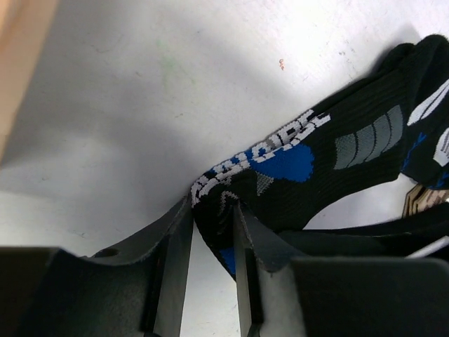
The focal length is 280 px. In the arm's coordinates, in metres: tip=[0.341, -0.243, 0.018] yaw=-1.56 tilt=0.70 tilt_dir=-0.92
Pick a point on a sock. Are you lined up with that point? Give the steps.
Sock: pixel (351, 144)
Spot straight below the gripper: (212, 202)
Error right in the image ≈ 0.099 m
Error up in the image ≈ 0.017 m
Image right, in the arm's axes = (cos(yaw), sin(yaw)) = (cos(-1.56), sin(-1.56)) = (0.011, -1.000)
Image up, in the arm's axes = (-sin(yaw), cos(yaw)) = (1.000, 0.011)
Move = error right × image right + error up × image up = 0.099 × (0.011, -1.000) + 0.017 × (1.000, 0.011) = (0.018, -0.099) m
New position = tip + move = (0.341, -0.243) + (0.018, -0.099) = (0.359, -0.342) m
Length of the move = √(0.018² + (-0.099)²) = 0.101 m
Lined up (within 0.02 m)? 0.101 ≥ 0.02, so no
